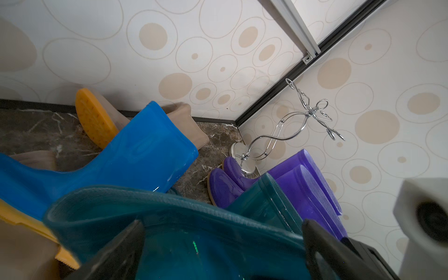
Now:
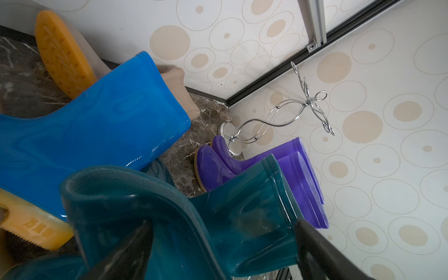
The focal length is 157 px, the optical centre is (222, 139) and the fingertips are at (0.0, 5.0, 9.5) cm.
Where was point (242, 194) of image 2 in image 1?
[247, 212]
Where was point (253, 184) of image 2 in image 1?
[254, 203]
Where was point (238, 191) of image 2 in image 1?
[242, 210]
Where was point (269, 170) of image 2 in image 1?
[265, 190]
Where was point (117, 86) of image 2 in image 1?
[134, 133]
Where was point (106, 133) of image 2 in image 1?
[127, 173]
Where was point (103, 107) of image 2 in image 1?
[124, 151]
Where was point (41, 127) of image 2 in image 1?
[80, 176]
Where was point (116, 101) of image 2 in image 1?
[134, 146]
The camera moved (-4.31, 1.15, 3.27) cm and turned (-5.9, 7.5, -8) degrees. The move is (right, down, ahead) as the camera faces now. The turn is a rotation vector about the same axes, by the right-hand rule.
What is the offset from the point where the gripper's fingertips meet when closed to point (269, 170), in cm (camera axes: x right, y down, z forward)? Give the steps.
Match in image 1: (265, 190)
Lens distortion: small
Without the rotation = (265, 190) rotated by (5.9, -7.5, 8) degrees = (237, 175)
Disparity in x = 237 - 269 = -32 px
Pixels from centre = 237 - 222 = 15 px
Depth = (focal length * move right - pixels from centre * move ahead) / disparity = (157 * (-4.31) - 15 * 3.27) / (-32) = (-676.67 - 49.05) / (-32) = -725.72 / (-32) = 22.7 cm
Right of the camera: about 6.9 cm
Down from the camera: about 4.2 cm
Offset = (right, down, depth) - fingertips = (6.9, 4.2, 22.7) - (0.0, 5.0, 9.5) = (6.9, -0.8, 13.2) cm
Would the fingertips close on that exact spot? no
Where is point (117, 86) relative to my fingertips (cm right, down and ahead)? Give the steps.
Match in image 1: (134, 133)
Lens distortion: small, but non-square pixels can throw off triangulation
Estimated depth: about 25.5 cm
Right of the camera: about -16.9 cm
Down from the camera: about -8.1 cm
Offset = (right, down, depth) - fingertips = (-16.9, -8.1, 25.5) - (0.0, 5.0, 9.5) = (-16.9, -13.1, 16.0) cm
Would the fingertips close on that exact spot? no
